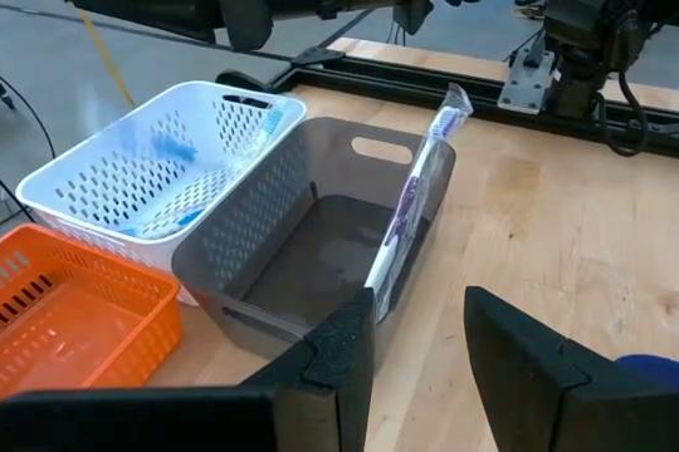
You're trying to reach the grey bin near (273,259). Move left or right? -> left
You're trying to reach the orange basket near (78,315). Move left or right? -> left
You're trying to reach the white basket near (108,190). Move left or right? -> left
how far do I still have to push forward to be even with the orange basket near (78,315)
Report lengths in cm. A rough figure will do. Just the number. -> 17
What up/down adjustment of the end effector, in its own frame, centers it on the orange basket near (78,315)? Report lengths in cm. A rough figure will do. -> down: 11
